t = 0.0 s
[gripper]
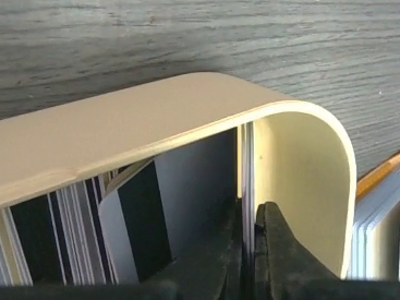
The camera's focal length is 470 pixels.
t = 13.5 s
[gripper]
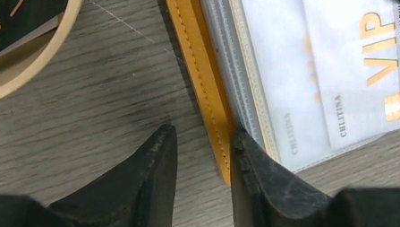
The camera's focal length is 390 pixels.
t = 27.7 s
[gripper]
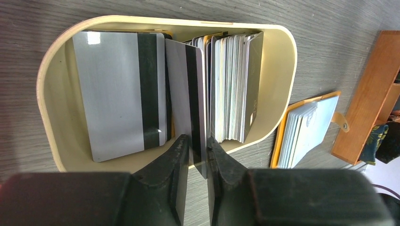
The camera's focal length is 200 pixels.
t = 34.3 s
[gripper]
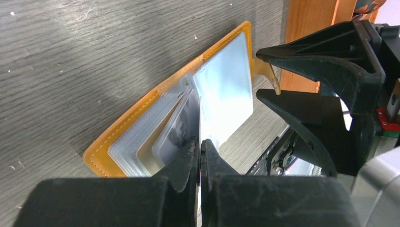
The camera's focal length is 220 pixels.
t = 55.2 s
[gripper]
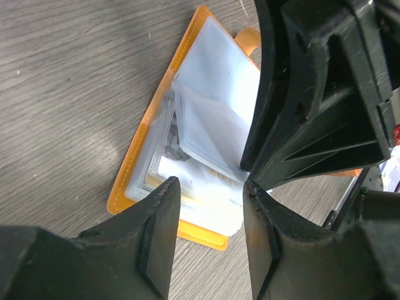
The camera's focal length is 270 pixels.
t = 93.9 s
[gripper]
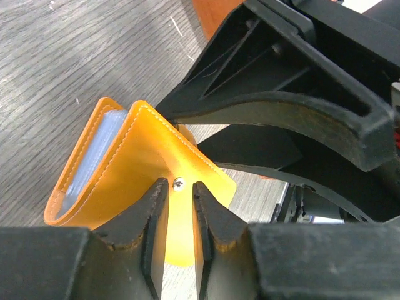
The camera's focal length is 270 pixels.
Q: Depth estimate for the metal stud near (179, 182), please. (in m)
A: That's 0.156m.
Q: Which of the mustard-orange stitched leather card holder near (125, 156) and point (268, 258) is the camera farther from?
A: That's the mustard-orange stitched leather card holder near (125, 156).
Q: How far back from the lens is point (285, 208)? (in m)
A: About 0.388m from the camera.
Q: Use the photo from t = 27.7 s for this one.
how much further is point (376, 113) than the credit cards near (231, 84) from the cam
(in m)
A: 0.223m, approximately.
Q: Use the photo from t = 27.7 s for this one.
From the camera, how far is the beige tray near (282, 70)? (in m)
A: I'd say 0.189m.
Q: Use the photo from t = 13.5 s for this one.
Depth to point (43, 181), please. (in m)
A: About 0.149m from the camera.
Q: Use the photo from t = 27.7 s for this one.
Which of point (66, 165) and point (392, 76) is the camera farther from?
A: Point (392, 76) is more distant.
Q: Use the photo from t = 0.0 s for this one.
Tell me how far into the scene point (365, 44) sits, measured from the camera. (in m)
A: That's 0.189m.
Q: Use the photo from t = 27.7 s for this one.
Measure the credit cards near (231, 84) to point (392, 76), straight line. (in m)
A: Roughly 0.381m.
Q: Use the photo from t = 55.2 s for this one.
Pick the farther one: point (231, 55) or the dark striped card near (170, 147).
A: point (231, 55)
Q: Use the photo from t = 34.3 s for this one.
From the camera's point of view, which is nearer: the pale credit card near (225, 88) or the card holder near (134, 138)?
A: The card holder is closest.
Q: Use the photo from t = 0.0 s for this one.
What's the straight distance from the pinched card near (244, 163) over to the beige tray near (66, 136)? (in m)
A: Best guess: 0.053m.
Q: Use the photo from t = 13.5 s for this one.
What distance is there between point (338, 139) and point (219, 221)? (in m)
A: They're about 0.063m apart.
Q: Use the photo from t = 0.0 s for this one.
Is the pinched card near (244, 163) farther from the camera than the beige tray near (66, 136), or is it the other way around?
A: The pinched card is further away.
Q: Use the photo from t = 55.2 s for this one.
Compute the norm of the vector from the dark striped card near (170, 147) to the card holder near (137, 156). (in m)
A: Best guess: 0.023m.
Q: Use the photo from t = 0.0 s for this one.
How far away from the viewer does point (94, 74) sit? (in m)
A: Looks like 0.130m.
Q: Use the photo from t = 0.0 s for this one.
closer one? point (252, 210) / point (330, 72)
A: Closer: point (252, 210)
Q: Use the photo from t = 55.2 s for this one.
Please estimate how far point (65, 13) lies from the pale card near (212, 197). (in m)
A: Around 0.136m, point to point.
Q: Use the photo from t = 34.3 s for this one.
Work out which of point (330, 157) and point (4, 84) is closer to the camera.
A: The nearer one is point (4, 84).
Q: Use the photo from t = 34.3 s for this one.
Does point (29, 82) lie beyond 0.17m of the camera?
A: no
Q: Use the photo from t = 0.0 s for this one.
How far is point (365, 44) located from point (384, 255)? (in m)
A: That's roughly 0.100m.
